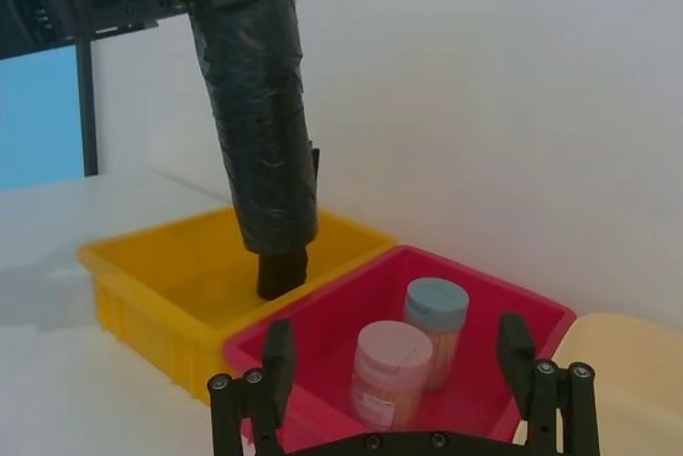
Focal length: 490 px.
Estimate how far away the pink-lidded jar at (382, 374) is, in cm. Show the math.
Actual size ≈ 4.5 cm
Edges: (355, 370), (424, 382)
Size in the image = sqrt((424 - 355)^2 + (382 - 370)^2) = 70 px
Distance = focal length * actual size / size in the image = 490 * 4.5 / 70 = 31.5 cm
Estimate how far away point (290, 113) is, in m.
0.31
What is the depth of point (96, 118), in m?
0.88
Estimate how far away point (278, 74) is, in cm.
29.6
